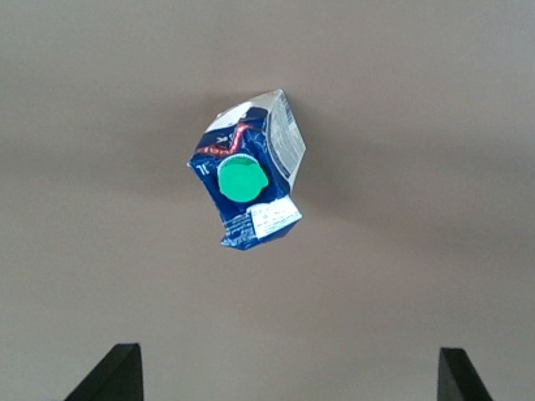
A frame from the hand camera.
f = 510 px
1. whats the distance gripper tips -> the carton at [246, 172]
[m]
The carton at [246, 172] is 0.200 m away.
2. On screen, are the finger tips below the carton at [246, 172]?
Yes.
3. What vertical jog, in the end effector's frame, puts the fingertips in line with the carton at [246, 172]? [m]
Go 0.041 m up.
